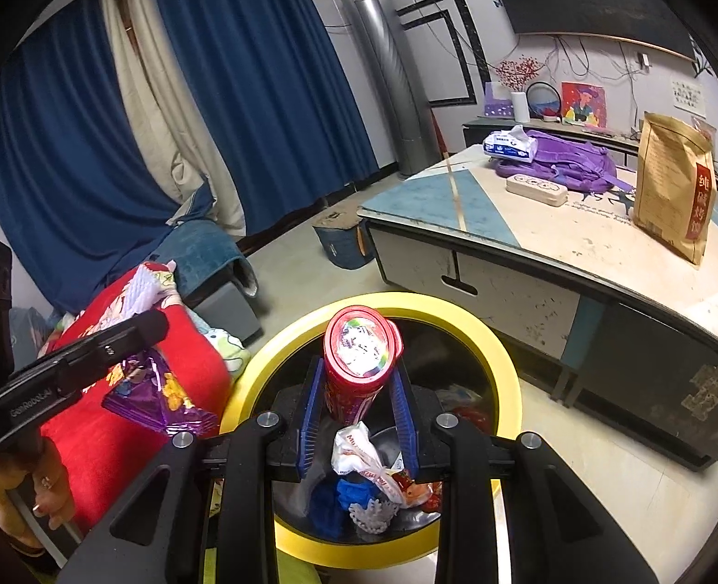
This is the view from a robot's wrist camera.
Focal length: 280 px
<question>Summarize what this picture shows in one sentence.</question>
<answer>A black gripper holds a red container over a yellow-rimmed bin with rubbish in it, in a room with blue curtains and a table holding a purple bag.</answer>
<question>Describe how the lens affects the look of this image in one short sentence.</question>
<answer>The wide-angle lens bends straight lines and darkens the corners of the image.</answer>
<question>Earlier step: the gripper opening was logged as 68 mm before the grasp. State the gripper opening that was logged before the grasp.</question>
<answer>The gripper opening was logged as 68 mm.</answer>
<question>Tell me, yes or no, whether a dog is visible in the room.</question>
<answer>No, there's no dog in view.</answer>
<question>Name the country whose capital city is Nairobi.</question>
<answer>Nairobi is the capital of Kenya.</answer>
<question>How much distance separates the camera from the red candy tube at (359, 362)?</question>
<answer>Roughly 4.0 in</answer>
